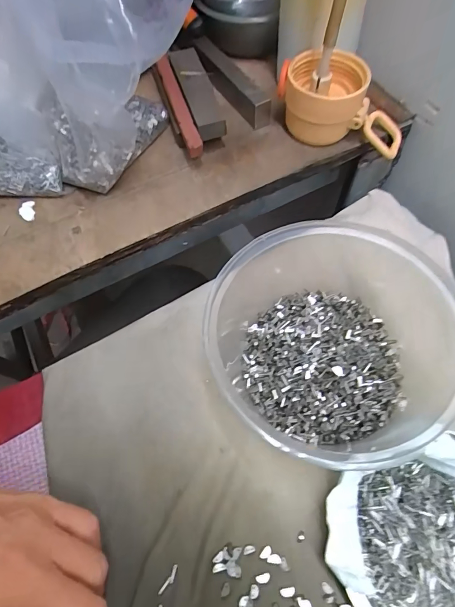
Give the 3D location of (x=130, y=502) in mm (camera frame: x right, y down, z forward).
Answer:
(-59, 121, 231)

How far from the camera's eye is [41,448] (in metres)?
0.25

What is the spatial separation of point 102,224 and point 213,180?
98 mm

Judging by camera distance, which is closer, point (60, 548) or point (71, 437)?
point (60, 548)

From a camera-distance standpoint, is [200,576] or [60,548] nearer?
[60,548]

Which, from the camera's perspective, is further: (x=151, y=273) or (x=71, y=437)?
(x=151, y=273)

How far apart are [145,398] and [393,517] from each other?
16.9cm

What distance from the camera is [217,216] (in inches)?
12.35

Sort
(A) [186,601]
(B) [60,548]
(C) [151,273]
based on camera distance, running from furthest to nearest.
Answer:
(C) [151,273]
(A) [186,601]
(B) [60,548]

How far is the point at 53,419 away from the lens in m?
0.26

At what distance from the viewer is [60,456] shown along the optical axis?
24.8 cm

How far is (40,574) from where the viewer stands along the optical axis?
168 millimetres

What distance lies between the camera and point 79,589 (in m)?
0.18

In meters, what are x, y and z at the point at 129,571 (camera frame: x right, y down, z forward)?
(-0.055, 0.151, 0.213)

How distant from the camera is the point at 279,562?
0.21 m

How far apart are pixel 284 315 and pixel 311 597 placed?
0.532 feet

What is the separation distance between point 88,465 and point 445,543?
8.44 inches

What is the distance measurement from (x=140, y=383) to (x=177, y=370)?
28 mm

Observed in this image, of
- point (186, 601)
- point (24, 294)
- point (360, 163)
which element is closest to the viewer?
point (186, 601)

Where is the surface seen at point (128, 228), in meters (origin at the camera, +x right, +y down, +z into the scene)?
(-0.077, -0.059, 0.297)

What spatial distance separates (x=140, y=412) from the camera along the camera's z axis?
259mm

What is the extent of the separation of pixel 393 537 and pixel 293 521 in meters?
0.06

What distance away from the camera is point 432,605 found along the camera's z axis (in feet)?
0.65
